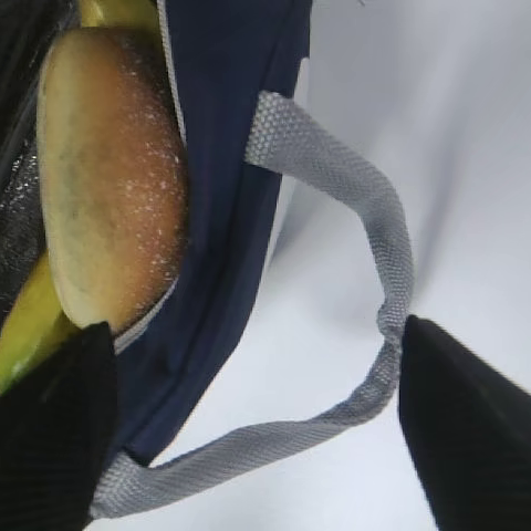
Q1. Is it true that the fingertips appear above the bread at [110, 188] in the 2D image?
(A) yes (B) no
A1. (B) no

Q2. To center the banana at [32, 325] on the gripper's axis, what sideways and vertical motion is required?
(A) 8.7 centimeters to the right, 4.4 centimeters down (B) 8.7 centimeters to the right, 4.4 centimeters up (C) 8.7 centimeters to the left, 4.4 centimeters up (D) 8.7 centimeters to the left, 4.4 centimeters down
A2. (D) 8.7 centimeters to the left, 4.4 centimeters down

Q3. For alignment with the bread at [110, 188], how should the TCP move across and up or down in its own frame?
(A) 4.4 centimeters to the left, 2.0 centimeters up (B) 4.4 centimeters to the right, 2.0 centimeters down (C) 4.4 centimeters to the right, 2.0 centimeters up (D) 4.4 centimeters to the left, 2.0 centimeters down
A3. (A) 4.4 centimeters to the left, 2.0 centimeters up

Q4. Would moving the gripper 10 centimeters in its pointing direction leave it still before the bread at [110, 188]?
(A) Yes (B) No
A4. (B) No

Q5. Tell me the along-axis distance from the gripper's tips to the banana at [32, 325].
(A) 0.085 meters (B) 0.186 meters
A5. (A) 0.085 meters

